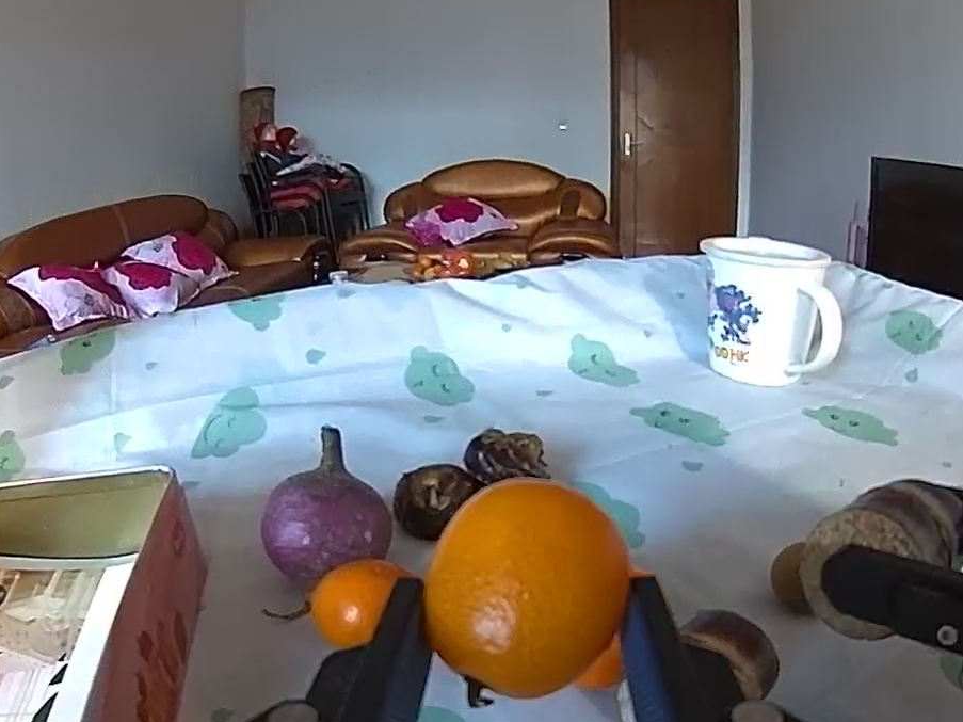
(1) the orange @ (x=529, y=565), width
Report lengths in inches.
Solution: 1.3in.
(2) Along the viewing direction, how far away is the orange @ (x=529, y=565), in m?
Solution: 0.102m.
